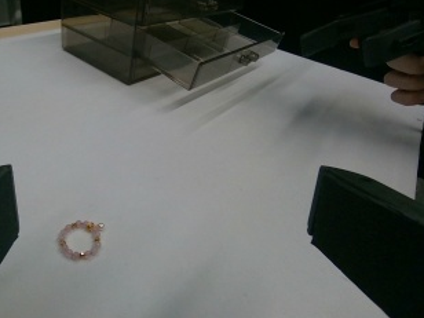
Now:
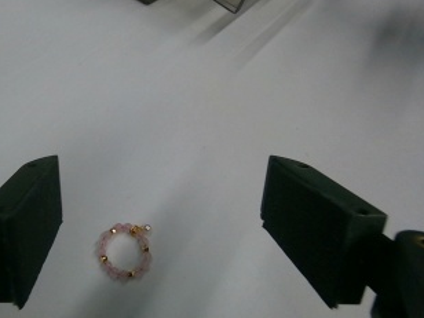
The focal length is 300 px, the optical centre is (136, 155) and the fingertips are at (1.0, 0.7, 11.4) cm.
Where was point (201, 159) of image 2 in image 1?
[154, 185]
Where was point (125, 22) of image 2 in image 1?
[110, 95]
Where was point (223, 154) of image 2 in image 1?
[173, 184]
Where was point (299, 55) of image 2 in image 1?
[242, 125]
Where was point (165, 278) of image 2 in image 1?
[111, 262]
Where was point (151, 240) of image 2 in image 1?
[103, 234]
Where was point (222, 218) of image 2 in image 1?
[166, 225]
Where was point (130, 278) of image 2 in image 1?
[81, 259]
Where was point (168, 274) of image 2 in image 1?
[114, 259]
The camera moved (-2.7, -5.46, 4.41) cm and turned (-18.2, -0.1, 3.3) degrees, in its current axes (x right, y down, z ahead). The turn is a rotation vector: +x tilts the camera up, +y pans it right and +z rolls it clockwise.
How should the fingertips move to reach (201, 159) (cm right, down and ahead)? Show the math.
In image 1: (154, 185)
Lens distortion: small
Without the rotation = (154, 185) rotated by (18.2, 0.1, -3.3) degrees = (154, 87)
Shift in y = 87 - 159 = -72 px
Pixels from centre = 87 - 155 = -68 px
Depth = (focal length × move down - pixels from centre × move ahead) / shift = (300 × (-5.46) - (-68) × 4.41) / (-72) = (-1638 - (-299.88)) / (-72) = -1338.12 / (-72) = 18.6 cm
Right of the camera = (x - centre x) × depth / focal length = (201 - 136) × 18.6 / 300 = 4.0 cm
Down from the camera = (y - centre y) × depth / focal length = (159 - 155) × 18.6 / 300 = 0.2 cm
Offset = (right, down, depth) - fingertips = (4.0, 0.2, 18.6) - (1.0, 0.7, 11.4) = (3.0, -0.5, 7.2) cm
Between the fingers? no
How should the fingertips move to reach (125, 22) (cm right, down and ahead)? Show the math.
In image 1: (110, 95)
Lens distortion: small
Without the rotation = (110, 95) rotated by (18.2, 0.1, -3.3) degrees = (100, -13)
Shift in y = -13 - 22 = -35 px
Pixels from centre = -13 - 155 = -168 px
Depth = (focal length × move down - pixels from centre × move ahead) / shift = (300 × (-5.46) - (-168) × 4.41) / (-35) = (-1638 - (-740.88)) / (-35) = -897.12 / (-35) = 25.6 cm
Right of the camera = (x - centre x) × depth / focal length = (125 - 136) × 25.6 / 300 = -0.9 cm
Down from the camera = (y - centre y) × depth / focal length = (22 - 155) × 25.6 / 300 = -11.3 cm
Offset = (right, down, depth) - fingertips = (-0.9, -11.3, 25.6) - (1.0, 0.7, 11.4) = (-1.9, -12.0, 14.2) cm
Between the fingers? no
